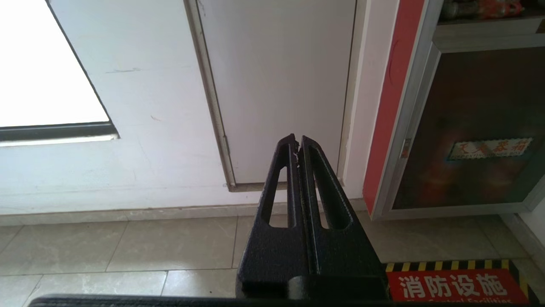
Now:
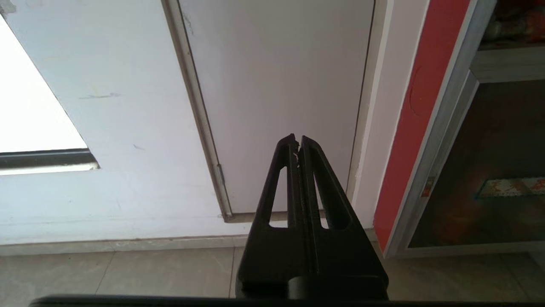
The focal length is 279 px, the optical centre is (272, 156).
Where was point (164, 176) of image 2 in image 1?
[176, 146]
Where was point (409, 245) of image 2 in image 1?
[393, 207]
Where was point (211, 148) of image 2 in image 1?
[218, 120]
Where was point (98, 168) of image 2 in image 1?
[119, 138]
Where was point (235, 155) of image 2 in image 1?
[239, 127]
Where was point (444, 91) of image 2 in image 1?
[413, 60]
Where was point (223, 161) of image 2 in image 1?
[228, 133]
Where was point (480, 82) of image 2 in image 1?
[442, 52]
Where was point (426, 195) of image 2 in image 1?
[404, 156]
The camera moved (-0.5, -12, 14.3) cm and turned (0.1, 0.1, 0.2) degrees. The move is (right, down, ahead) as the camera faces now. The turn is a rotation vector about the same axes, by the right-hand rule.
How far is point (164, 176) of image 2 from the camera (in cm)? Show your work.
Match in image 1: (176, 146)
Lens distortion: small
With the camera's turn undone = (176, 146) rotated by (-0.1, -0.1, -0.2) degrees = (175, 147)
Parallax in y = 147 - 176 = -29 px
Pixels from centre = 147 - 156 = -9 px
Depth = (focal length · move down - pixels from centre · move ahead) / parallax = (279 · (-12) - (-9) · 14.3) / (-29) = (-3348 - (-128.7)) / (-29) = -3219.3 / (-29) = 111.0 cm
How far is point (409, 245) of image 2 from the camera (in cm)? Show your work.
Match in image 1: (393, 207)
Lens distortion: small
With the camera's turn undone = (393, 207) rotated by (-0.1, -0.1, -0.2) degrees = (393, 207)
Parallax in y = 207 - 245 = -38 px
Pixels from centre = 207 - 156 = 51 px
Depth = (focal length · move down - pixels from centre · move ahead) / parallax = (279 · (-12) - 51 · 14.3) / (-38) = (-3348 - 729.3) / (-38) = -4077.3 / (-38) = 107.3 cm
